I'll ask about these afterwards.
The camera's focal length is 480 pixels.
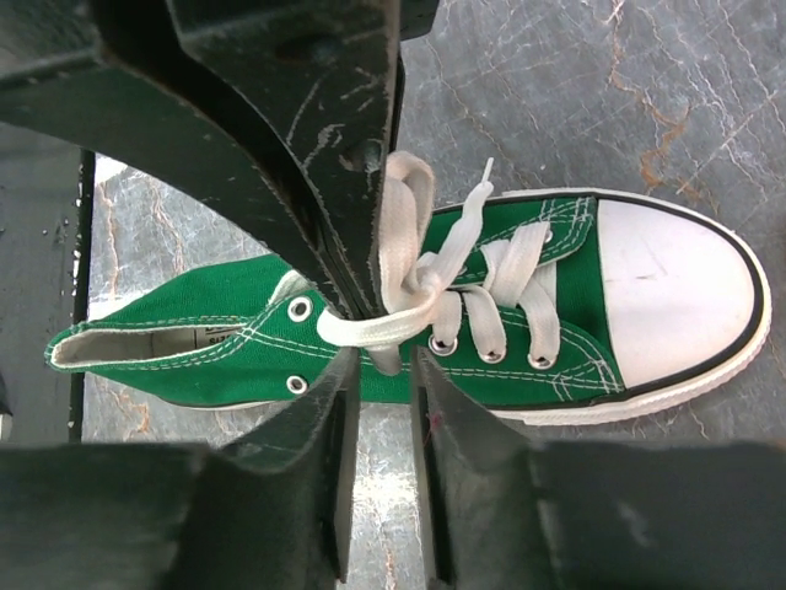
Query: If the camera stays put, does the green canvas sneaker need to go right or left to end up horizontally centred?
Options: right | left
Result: left
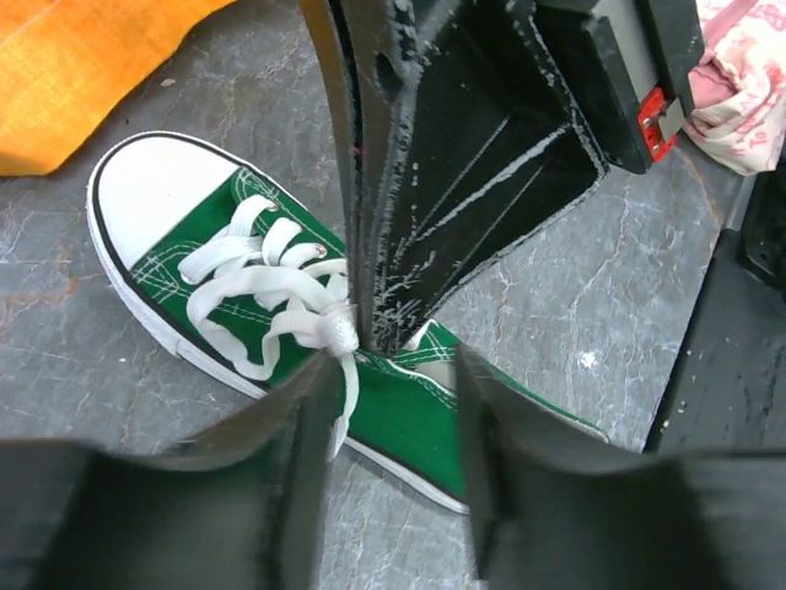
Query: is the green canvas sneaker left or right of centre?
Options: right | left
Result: left
